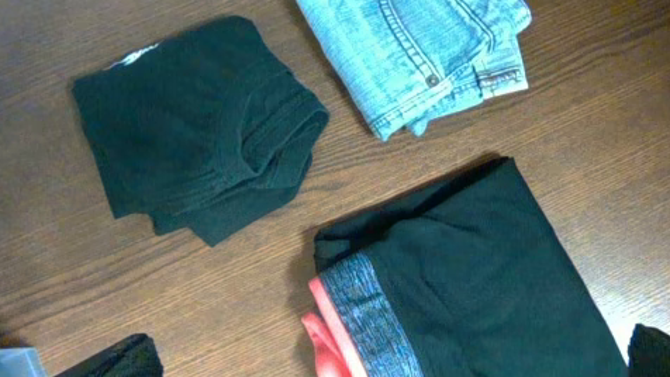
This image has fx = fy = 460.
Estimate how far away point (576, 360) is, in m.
0.330
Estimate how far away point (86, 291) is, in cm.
34.4
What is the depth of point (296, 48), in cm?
38.6
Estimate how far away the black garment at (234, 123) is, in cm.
33.8
